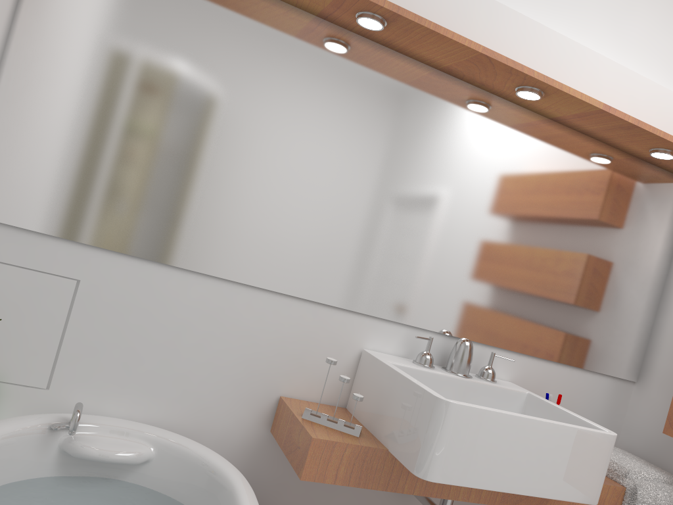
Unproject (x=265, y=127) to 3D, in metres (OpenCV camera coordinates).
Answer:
(-0.22, -0.39, 1.84)

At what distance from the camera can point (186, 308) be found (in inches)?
71.4

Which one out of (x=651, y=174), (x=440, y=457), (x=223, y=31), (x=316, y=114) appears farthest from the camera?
(x=651, y=174)

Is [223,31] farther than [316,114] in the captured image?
No

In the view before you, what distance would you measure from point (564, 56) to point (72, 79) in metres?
1.60

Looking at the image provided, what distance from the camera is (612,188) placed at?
2335 mm

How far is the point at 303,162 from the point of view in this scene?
189 centimetres

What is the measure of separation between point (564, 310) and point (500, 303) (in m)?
0.31

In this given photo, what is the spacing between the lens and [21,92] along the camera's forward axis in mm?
1599

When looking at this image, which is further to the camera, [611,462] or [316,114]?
[611,462]

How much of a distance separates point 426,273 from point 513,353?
512 millimetres

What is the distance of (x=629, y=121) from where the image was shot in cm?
200

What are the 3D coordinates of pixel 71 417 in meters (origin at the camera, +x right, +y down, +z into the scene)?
(-0.73, 0.45, 1.61)

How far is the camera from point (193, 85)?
175 centimetres

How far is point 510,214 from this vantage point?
218 cm

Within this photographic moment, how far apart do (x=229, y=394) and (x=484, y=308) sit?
979 millimetres

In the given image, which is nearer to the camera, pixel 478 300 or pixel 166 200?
pixel 166 200

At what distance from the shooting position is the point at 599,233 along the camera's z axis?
2334 millimetres

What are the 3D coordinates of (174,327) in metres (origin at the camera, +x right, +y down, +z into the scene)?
(-0.50, 0.23, 1.81)

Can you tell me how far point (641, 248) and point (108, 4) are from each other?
2173mm

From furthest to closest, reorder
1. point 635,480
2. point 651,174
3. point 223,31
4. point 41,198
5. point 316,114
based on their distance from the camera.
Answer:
point 651,174, point 635,480, point 316,114, point 223,31, point 41,198

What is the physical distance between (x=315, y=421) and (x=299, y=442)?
0.09m

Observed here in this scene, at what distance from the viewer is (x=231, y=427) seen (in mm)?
1899
